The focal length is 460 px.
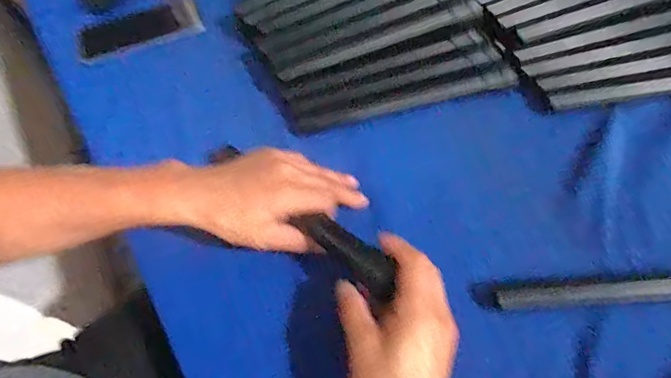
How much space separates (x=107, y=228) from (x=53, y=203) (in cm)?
4.4

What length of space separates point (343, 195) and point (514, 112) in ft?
0.711

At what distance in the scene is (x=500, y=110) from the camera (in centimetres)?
48.9

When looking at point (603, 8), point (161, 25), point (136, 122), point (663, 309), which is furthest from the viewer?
point (161, 25)

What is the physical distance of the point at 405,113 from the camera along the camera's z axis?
1.655ft

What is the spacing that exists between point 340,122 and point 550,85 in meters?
0.240

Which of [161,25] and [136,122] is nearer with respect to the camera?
[136,122]

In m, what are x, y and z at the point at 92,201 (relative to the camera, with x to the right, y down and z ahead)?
(-0.192, 0.010, 0.381)

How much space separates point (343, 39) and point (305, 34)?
5.1 centimetres

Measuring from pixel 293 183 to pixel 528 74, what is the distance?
303 mm

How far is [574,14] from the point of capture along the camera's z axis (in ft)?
1.687

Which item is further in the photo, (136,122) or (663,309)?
(136,122)

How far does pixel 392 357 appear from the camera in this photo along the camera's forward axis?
30.7cm

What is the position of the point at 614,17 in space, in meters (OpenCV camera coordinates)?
(0.332, -0.203, 0.509)

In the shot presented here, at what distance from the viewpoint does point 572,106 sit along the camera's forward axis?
0.477 meters

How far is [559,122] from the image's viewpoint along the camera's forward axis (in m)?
0.474

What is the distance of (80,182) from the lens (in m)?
0.383

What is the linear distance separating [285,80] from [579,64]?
341 mm

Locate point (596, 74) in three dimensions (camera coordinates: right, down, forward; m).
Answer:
(0.296, -0.130, 0.489)

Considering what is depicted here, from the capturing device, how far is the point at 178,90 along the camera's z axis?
588 mm

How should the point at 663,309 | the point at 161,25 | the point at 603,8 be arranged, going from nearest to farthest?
the point at 663,309 → the point at 603,8 → the point at 161,25

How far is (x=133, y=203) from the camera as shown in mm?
386
